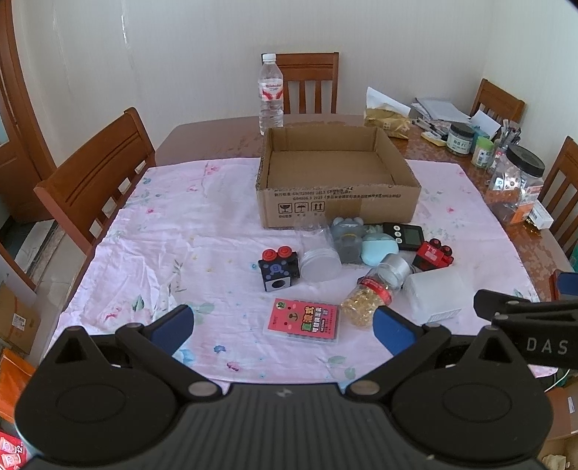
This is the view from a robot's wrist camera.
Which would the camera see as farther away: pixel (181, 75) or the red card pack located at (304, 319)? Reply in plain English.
The farther one is pixel (181, 75).
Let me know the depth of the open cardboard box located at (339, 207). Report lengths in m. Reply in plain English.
It's about 0.406m away.
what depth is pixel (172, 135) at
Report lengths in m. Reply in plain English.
Pixel (172, 135) sits about 0.756m away.
